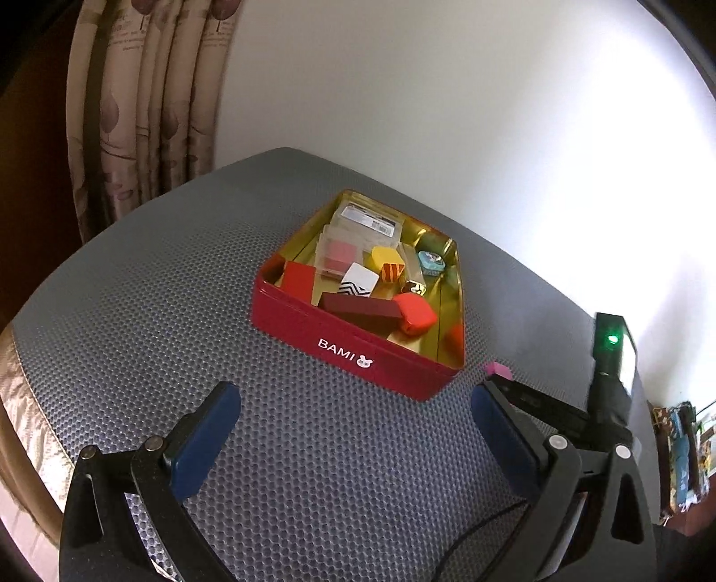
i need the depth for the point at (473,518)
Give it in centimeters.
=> Looks like 15.8 cm.
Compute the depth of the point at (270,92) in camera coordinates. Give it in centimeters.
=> It's 48.1 cm away.
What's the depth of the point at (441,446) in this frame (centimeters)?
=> The depth is 20.1 cm.
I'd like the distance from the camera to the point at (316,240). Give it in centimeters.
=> 31.1 cm.
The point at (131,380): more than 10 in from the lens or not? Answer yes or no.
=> no
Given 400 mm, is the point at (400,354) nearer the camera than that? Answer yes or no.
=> yes
